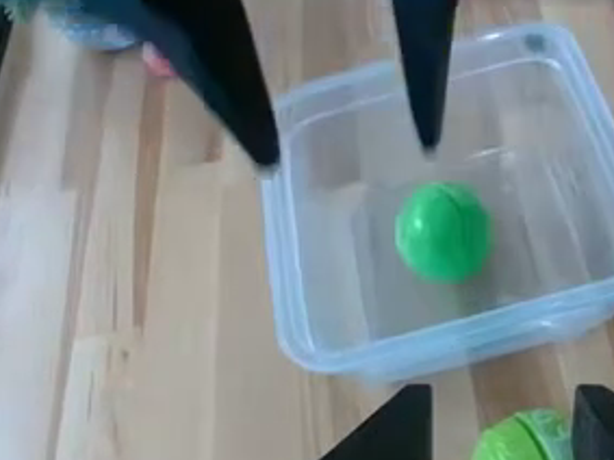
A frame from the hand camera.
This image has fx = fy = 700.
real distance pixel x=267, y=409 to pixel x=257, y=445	0.02 m
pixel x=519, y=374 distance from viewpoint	0.33 m
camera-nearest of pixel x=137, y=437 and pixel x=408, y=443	pixel x=408, y=443
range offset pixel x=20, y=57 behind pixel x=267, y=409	0.26 m
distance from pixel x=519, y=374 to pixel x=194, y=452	0.17 m
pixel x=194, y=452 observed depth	0.37 m
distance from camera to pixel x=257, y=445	0.36 m
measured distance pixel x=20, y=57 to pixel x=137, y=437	0.37 m
